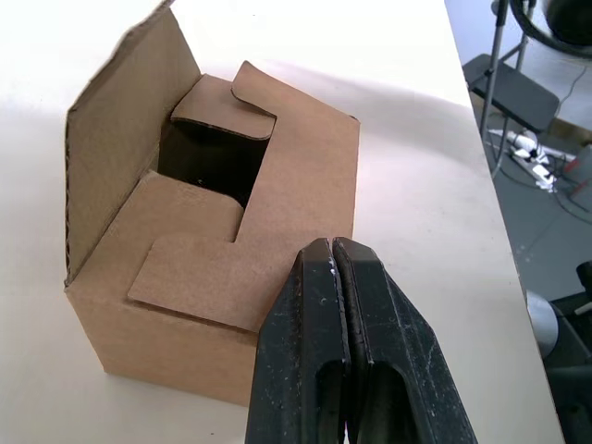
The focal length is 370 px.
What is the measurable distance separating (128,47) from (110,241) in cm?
4.7

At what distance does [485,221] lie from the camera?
0.781 ft

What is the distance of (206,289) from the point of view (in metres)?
0.09

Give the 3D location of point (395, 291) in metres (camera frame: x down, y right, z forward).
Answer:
(0.014, 0.019, 0.070)

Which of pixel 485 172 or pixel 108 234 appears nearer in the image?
pixel 108 234

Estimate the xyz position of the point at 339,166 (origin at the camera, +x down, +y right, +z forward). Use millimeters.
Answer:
(-19, 15, 127)

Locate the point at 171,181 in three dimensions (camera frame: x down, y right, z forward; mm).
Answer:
(-11, -36, 106)

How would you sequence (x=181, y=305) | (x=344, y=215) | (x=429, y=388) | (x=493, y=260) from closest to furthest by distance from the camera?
(x=429, y=388)
(x=181, y=305)
(x=344, y=215)
(x=493, y=260)

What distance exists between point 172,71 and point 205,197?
0.04 meters

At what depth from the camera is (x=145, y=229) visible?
0.10m

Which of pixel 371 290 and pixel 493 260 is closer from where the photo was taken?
pixel 371 290

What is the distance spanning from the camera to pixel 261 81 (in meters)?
0.14

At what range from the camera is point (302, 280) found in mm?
70

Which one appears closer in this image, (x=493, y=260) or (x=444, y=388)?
(x=444, y=388)

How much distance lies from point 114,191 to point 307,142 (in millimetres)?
64

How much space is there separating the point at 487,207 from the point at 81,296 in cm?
24.4

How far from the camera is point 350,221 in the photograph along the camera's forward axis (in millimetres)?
114

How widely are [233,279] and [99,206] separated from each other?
0.123ft

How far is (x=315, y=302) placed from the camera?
65 millimetres

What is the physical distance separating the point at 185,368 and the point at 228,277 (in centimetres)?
3.9

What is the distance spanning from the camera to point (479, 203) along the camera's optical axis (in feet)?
0.82

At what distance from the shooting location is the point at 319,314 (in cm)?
6.3

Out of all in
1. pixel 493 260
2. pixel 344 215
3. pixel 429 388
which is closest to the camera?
pixel 429 388
